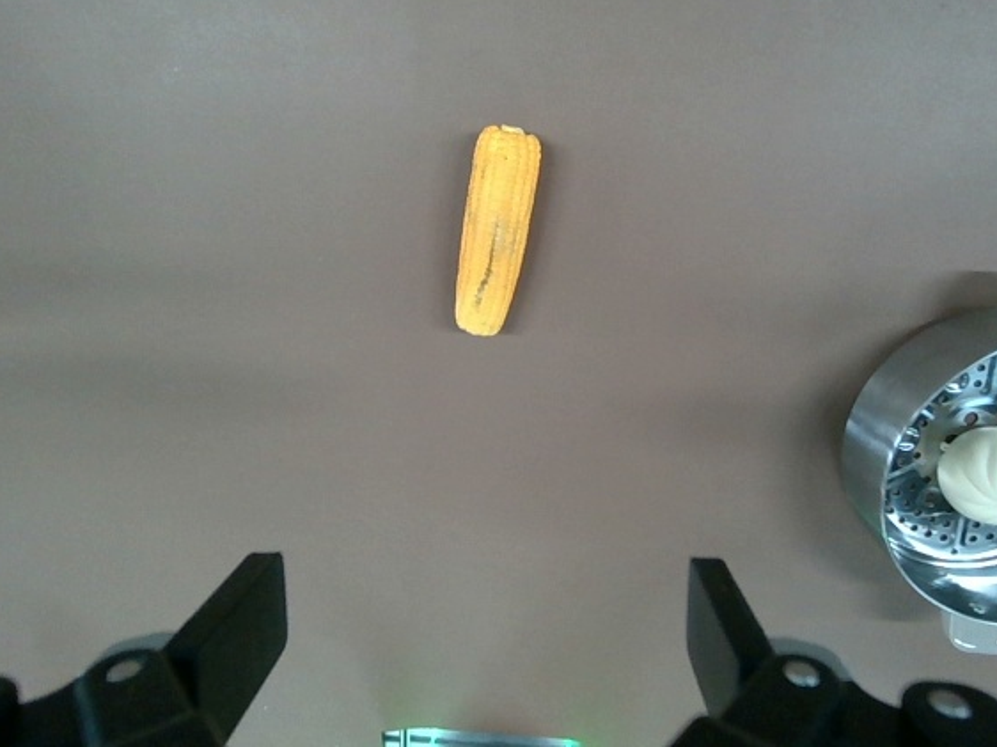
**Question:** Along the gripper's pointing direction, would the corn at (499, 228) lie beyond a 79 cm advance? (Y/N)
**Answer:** N.

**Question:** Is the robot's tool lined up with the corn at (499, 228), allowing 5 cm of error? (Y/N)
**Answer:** N.

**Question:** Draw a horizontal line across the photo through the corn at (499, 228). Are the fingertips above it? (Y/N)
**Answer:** N.

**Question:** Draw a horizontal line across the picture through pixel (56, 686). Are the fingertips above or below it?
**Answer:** Above.

